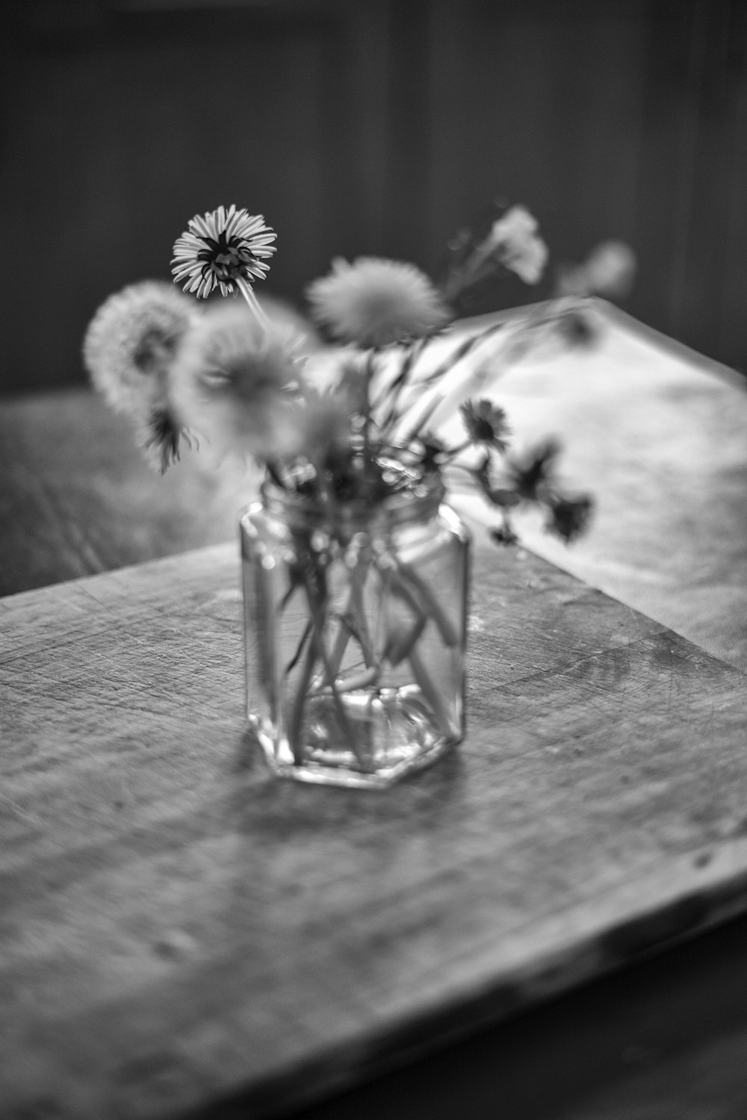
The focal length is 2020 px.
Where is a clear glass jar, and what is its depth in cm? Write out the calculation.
Location: (355, 633)
Opposite edges: (351, 785), (358, 503)
Span in pixels = sqrt((358 - 351)^2 + (785 - 503)^2) = 282 px
True span: about 8.0 cm
Distance from the camera = focal length * true span / span in pixels = 2020 * 8.0 / 282 = 57.3 cm
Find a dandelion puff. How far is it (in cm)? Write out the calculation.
Location: (240, 384)
Opposite edges: (210, 307), (271, 458)
Span in pixels = sqrt((271 - 210)^2 + (458 - 307)^2) = 163 px
True span: about 4.1 cm
Distance from the camera = focal length * true span / span in pixels = 2020 * 4.1 / 163 = 50.8 cm
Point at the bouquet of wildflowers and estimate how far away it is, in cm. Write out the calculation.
Location: (349, 452)
Opposite edges: (264, 219), (393, 770)
Span in pixels = sqrt((393 - 264)^2 + (770 - 219)^2) = 566 px
True span: about 15.6 cm
Distance from the camera = focal length * true span / span in pixels = 2020 * 15.6 / 566 = 55.7 cm
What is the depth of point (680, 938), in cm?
55.4
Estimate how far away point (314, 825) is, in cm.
56.8
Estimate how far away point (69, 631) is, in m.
0.677
